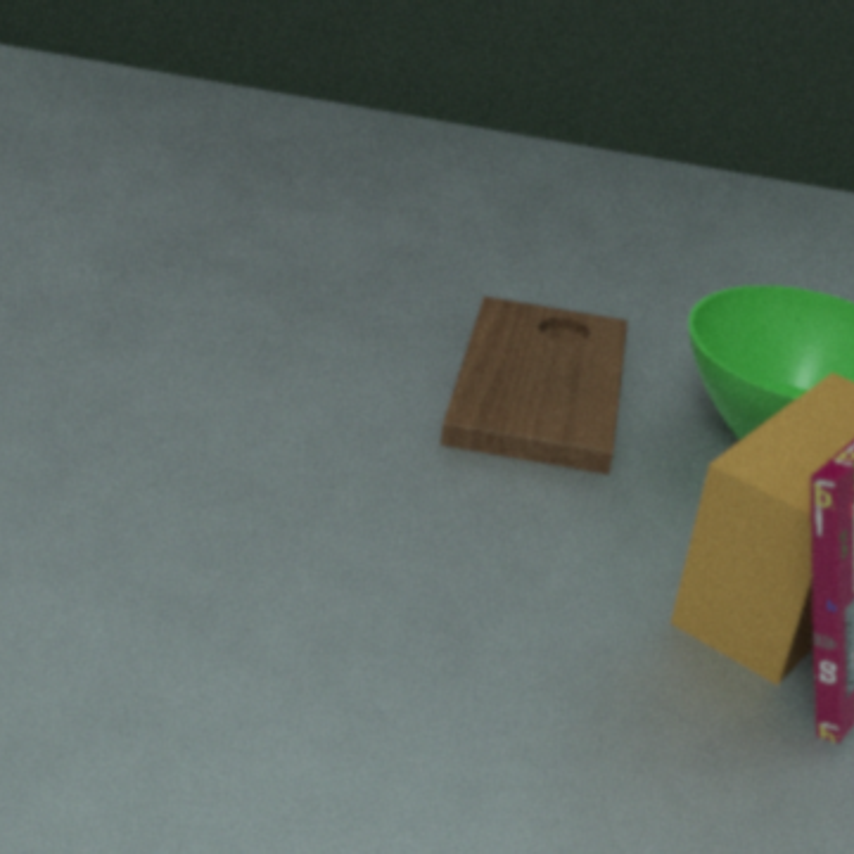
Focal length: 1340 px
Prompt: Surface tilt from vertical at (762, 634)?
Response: 0 degrees.

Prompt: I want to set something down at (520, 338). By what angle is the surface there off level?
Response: 0 degrees.

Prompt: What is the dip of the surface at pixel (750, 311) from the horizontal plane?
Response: 67 degrees.

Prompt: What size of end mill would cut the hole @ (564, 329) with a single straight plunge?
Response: 0.021 m.

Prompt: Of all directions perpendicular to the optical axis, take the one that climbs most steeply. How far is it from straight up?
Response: 33 degrees.

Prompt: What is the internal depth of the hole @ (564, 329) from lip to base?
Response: 0.005 m.

